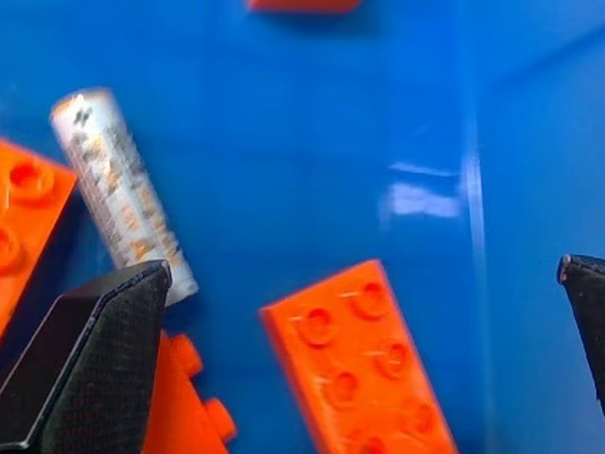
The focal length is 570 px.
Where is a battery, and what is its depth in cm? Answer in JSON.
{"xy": [120, 192], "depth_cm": 11.5}
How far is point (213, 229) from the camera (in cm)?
13.2
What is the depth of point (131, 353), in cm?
8.4
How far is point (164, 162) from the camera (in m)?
0.13
